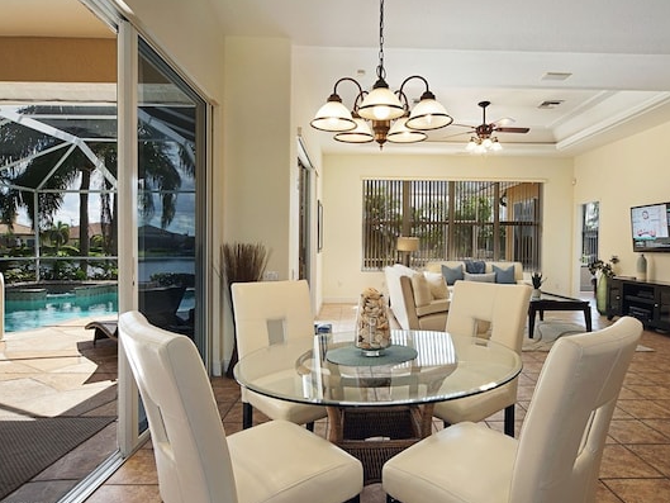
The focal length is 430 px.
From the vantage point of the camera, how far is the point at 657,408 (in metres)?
3.04

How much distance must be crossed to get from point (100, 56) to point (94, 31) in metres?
0.23

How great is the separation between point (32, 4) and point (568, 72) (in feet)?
15.5

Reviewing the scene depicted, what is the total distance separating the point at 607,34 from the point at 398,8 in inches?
75.4

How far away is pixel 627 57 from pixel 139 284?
4755 millimetres

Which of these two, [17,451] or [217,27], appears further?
[217,27]

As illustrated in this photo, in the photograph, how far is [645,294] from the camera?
19.1 ft

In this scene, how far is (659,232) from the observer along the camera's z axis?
5.93m

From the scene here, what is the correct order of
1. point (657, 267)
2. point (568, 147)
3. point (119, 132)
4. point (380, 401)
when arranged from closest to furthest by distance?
1. point (380, 401)
2. point (119, 132)
3. point (657, 267)
4. point (568, 147)

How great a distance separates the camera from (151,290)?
2784 millimetres

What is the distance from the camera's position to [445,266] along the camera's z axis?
7420 millimetres

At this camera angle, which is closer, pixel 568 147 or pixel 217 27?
pixel 217 27

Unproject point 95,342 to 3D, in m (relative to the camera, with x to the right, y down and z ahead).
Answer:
(-2.27, 0.87, 4.23)

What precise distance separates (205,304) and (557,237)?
7551 mm

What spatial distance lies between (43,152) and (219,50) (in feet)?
5.62

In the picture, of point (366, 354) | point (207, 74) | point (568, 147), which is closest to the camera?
point (366, 354)

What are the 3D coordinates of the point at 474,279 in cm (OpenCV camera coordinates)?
(231, 46, 698)

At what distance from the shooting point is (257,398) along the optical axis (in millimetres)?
2200

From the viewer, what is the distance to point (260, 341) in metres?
2.43

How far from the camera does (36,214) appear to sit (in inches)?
107

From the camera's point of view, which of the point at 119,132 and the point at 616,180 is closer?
the point at 119,132

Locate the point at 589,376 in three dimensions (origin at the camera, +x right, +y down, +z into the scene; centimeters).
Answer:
(65, 32, 106)

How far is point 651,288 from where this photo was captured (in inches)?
224
